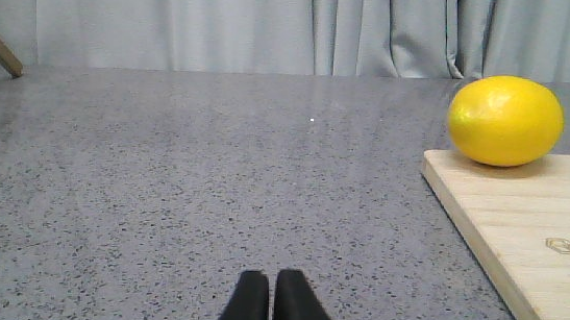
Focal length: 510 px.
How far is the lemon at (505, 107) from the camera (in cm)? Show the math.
True size ≈ 6.2 cm
Edges: (505, 76), (505, 166)
Apparent size = 166 - 76 = 90 px
Distance = focal length · true size / apparent size = 510 · 6.2 / 90 = 35.1 cm
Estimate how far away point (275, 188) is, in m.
0.378
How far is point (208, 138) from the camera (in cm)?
47.3
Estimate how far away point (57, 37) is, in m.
0.693
